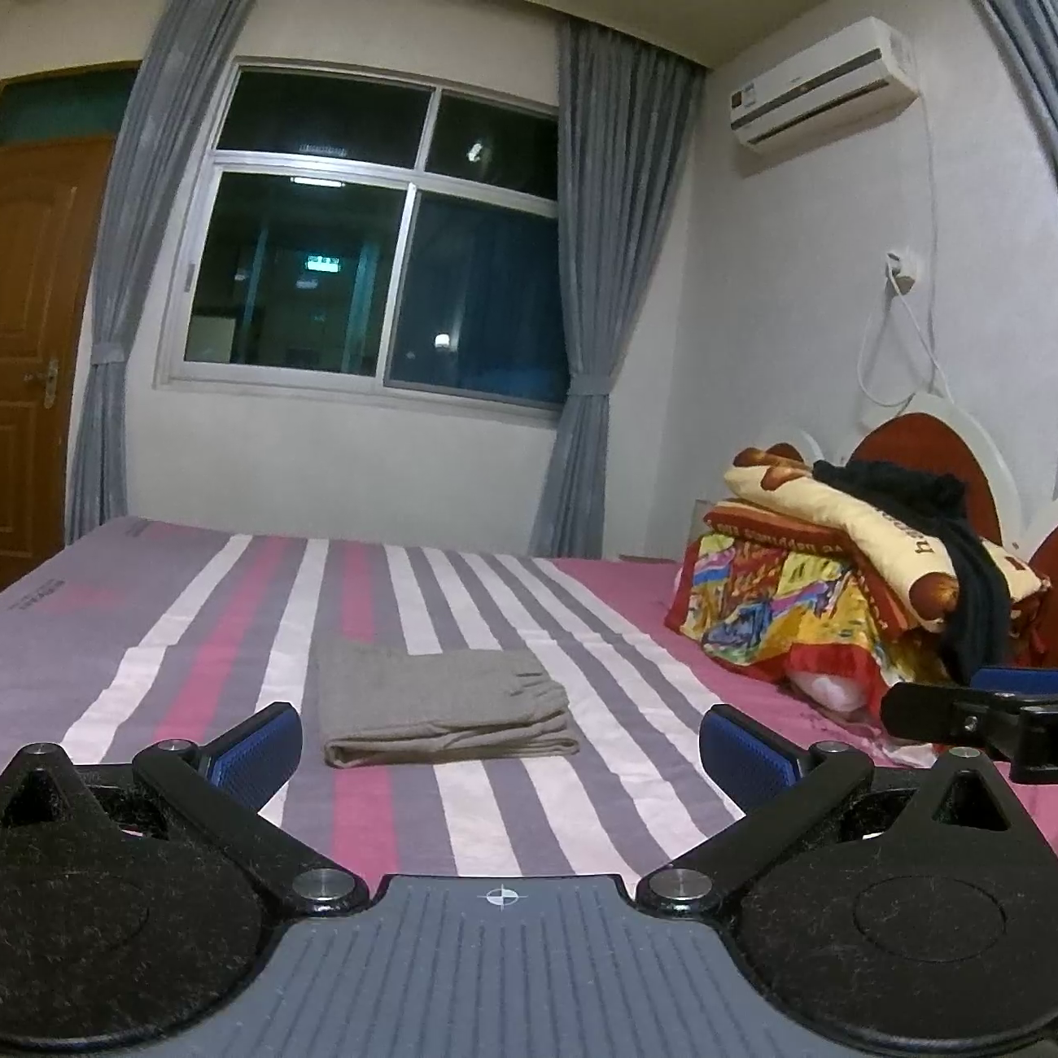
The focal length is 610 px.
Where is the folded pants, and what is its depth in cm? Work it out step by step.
Location: (443, 705)
Edges: (315, 702), (569, 702)
Size in the image = 569 - 315 = 254 px
Real size ~ 30.5 cm
Distance from the camera = focal length * real size / size in the image = 610 * 30.5 / 254 = 73.2 cm
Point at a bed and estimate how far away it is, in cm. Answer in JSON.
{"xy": [56, 619], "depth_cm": 75.4}
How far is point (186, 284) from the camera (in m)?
1.86
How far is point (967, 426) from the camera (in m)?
1.06
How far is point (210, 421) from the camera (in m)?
2.00
